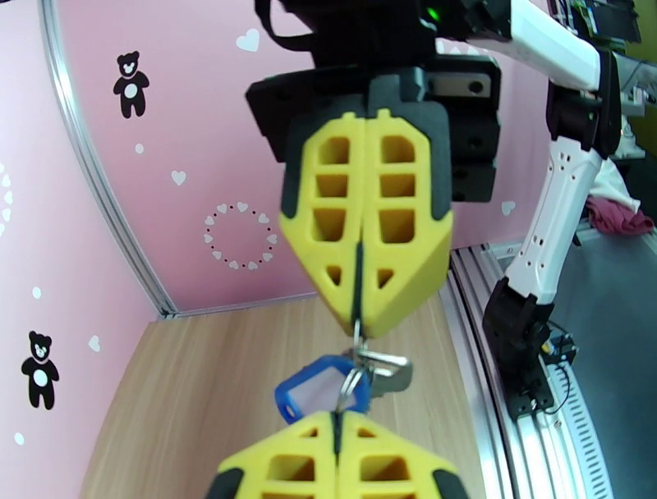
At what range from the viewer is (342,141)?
106 millimetres

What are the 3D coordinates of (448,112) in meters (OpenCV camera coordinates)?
(0.046, -0.059, 0.126)

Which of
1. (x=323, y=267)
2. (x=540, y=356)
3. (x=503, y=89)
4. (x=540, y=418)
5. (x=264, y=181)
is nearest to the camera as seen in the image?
(x=323, y=267)

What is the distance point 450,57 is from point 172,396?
670mm

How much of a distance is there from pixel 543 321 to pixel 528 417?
13.8 cm

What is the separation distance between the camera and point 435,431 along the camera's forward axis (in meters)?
0.406

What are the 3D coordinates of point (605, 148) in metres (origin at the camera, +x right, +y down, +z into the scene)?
(0.309, -0.126, 0.281)

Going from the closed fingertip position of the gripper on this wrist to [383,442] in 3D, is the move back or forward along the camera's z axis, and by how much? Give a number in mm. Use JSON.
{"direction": "back", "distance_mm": 17}

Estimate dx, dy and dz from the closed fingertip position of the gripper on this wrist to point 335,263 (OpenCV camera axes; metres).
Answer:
(-0.003, -0.047, 0.007)

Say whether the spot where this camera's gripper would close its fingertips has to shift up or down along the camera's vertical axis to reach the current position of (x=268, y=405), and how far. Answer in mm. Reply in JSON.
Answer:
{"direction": "down", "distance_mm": 188}

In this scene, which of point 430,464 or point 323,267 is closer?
point 430,464

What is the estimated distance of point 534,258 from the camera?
36.0 centimetres

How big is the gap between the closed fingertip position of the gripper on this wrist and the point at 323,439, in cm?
1.8

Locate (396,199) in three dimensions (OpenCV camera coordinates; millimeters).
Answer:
(17, -17, 97)

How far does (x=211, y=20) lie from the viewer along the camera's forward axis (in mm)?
481

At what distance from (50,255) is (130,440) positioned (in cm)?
40.0

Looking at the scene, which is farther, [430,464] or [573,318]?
[573,318]

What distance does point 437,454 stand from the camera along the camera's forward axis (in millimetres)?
377

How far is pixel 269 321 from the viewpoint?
684 millimetres

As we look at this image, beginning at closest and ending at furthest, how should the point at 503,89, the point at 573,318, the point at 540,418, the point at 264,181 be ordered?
the point at 540,418 → the point at 573,318 → the point at 503,89 → the point at 264,181

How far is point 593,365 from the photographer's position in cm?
39.1

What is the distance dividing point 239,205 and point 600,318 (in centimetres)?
73.8

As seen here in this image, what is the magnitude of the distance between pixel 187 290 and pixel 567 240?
832 mm

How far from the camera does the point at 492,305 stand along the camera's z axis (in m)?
0.409

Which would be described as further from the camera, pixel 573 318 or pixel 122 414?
pixel 122 414

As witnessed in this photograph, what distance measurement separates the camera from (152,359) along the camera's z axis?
66.5 cm

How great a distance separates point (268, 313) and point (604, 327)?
0.653m
